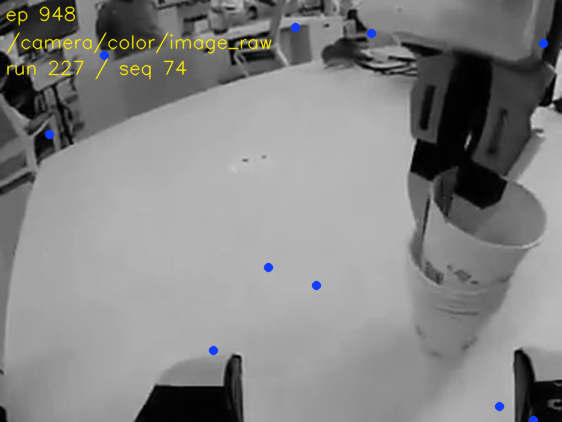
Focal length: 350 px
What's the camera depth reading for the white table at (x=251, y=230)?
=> The image puts the white table at (x=251, y=230) at a depth of 17.2 inches.
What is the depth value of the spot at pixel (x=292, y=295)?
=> Along the camera's viewing axis, the spot at pixel (x=292, y=295) is 13.4 inches out.
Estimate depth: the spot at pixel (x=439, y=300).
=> Along the camera's viewing axis, the spot at pixel (x=439, y=300) is 7.7 inches out.
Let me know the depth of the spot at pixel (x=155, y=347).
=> The range from the camera to the spot at pixel (x=155, y=347) is 12.4 inches.
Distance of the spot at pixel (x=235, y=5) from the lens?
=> Judging by eye, the spot at pixel (x=235, y=5) is 136.7 inches from the camera.
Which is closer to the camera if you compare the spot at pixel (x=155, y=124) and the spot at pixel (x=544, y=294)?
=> Out of the spot at pixel (x=155, y=124) and the spot at pixel (x=544, y=294), closest to the camera is the spot at pixel (x=544, y=294).
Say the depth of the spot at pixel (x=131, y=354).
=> The camera sees the spot at pixel (x=131, y=354) at a depth of 12.3 inches.
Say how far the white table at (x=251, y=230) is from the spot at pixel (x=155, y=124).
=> The 3D distance between the white table at (x=251, y=230) and the spot at pixel (x=155, y=124) comes to 24.0 inches.
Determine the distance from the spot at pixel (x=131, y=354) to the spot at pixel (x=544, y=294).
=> The distance separating the spot at pixel (x=131, y=354) and the spot at pixel (x=544, y=294) is roughly 16.7 inches.
